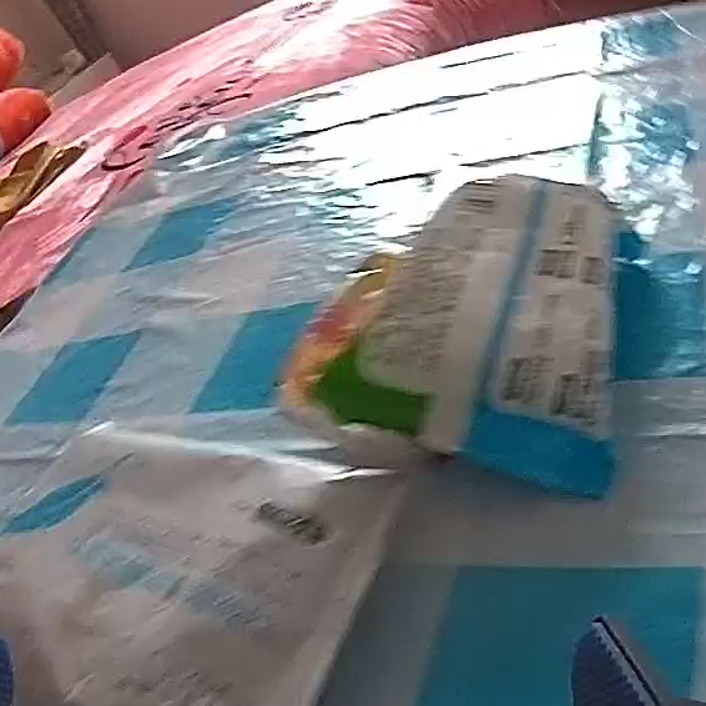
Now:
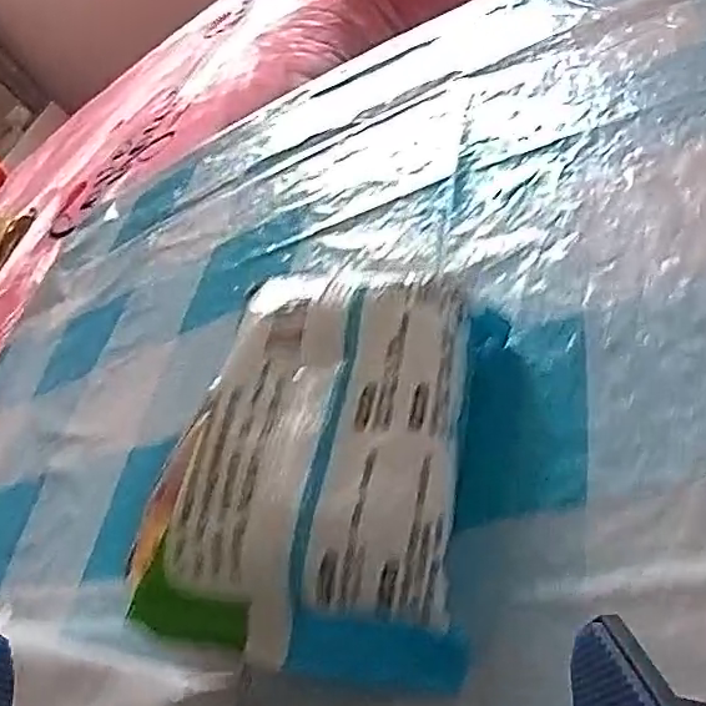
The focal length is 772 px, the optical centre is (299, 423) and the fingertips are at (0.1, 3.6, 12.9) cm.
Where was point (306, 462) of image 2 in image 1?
[500, 290]
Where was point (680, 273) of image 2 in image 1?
out of view
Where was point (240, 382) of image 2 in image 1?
[438, 226]
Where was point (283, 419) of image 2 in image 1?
[480, 257]
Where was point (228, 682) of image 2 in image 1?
[395, 469]
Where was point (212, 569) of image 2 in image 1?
[408, 359]
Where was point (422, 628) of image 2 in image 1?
[585, 432]
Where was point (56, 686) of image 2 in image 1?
[187, 476]
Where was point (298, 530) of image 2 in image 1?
[490, 339]
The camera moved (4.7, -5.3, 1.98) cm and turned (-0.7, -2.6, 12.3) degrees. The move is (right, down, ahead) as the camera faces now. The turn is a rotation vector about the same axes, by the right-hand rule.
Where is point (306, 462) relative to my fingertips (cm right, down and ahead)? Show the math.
Same point in image 1: (500, 290)
Lens distortion: small
With the camera's turn undone = (500, 290) rotated by (0.7, 2.6, -12.3) degrees = (504, 234)
Parallax in y = 234 - 462 = -228 px
Pixels from centre = 234 - 423 = -189 px
Depth = (focal length * move down - pixels from centre * move ahead) / parallax = (772 * (-5.3) - (-189) * 1.98) / (-228) = (-4091.6 - (-374.22)) / (-228) = -3717.38 / (-228) = 16.3 cm
Right of the camera = (x - centre x) * depth / focal length = (306 - 299) * 16.3 / 772 = 0.1 cm
Down from the camera = (y - centre y) * depth / focal length = (462 - 423) * 16.3 / 772 = 0.8 cm
Offset = (right, down, depth) - fingertips = (0.1, 0.8, 16.3) - (0.1, 3.6, 12.9) = (0.0, -2.8, 3.4) cm
Between the fingers? no
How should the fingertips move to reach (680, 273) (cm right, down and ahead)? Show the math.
Same point in image 1: out of view, so can't triangulate
Depth ~ 16.6 cm
Right of the camera ~ 9.1 cm
Down from the camera ~ -3.6 cm
Offset = (right, down, depth) - fingertips = (9.1, -3.6, 16.6) - (0.1, 3.6, 12.9) = (9.0, -7.2, 3.7) cm
Between the fingers? no
